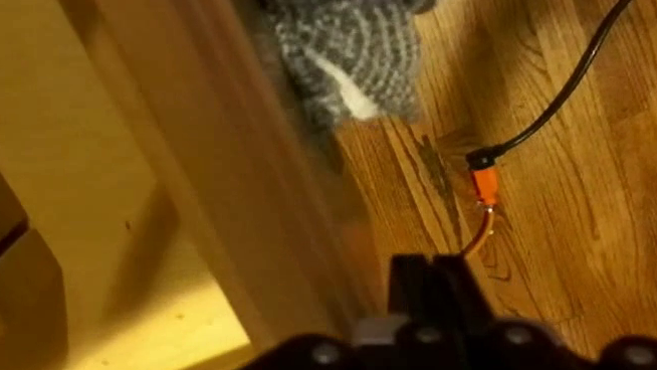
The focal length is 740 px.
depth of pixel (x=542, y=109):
1039 millimeters.
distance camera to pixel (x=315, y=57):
186 millimeters.
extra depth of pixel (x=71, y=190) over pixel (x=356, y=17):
65 millimeters.
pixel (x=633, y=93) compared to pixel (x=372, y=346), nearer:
Pixel (x=372, y=346).
